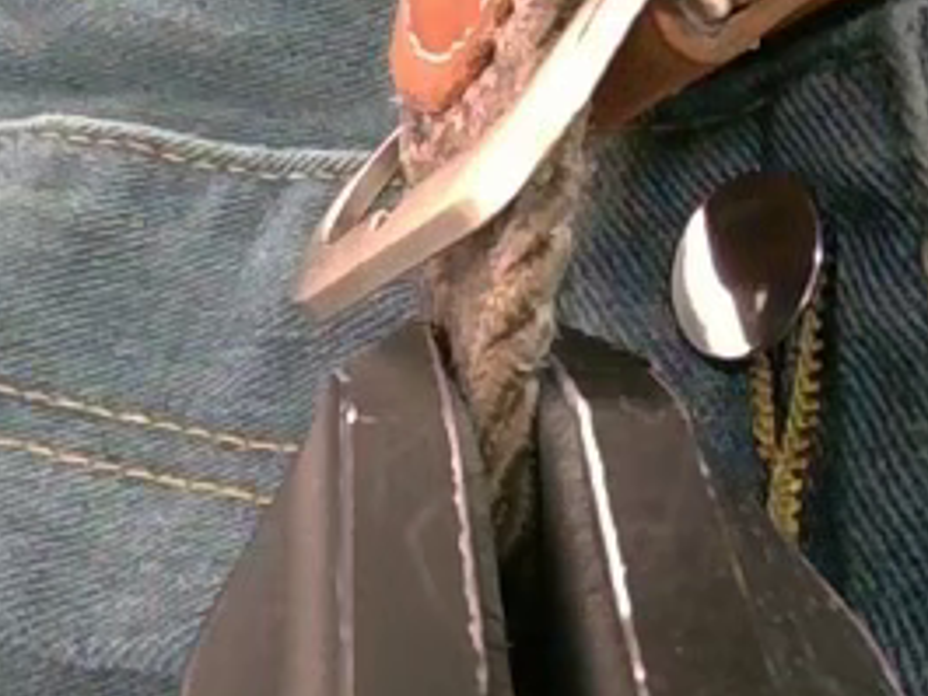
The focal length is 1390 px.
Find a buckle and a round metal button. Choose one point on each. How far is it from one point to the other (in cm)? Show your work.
Buckle: at (565, 89), depth ≈ 8.6 cm
Round metal button: at (744, 267), depth ≈ 11.7 cm
Gap in the image plane ≈ 2.2 cm
Depth gap = 11.7 - 8.6 = 3.1 cm
Distance = √(gap in the image plane² + depth gap²) = √(2.2² + 3.1²) = 3.8 cm
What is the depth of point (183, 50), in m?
0.17
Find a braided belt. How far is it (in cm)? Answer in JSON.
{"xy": [513, 267], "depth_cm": 8.4}
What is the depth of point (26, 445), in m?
0.14
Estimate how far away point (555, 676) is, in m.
0.07
